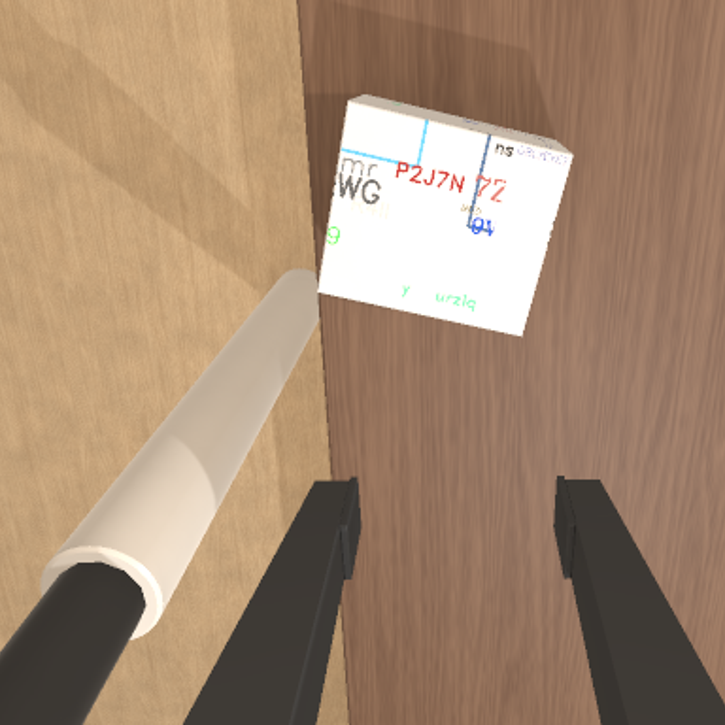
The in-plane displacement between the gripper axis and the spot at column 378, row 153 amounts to 39 millimeters to the left and 29 millimeters up.
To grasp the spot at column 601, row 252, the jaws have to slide right.
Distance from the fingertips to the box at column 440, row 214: 249 millimeters.
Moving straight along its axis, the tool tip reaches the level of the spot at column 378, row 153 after 250 millimeters.
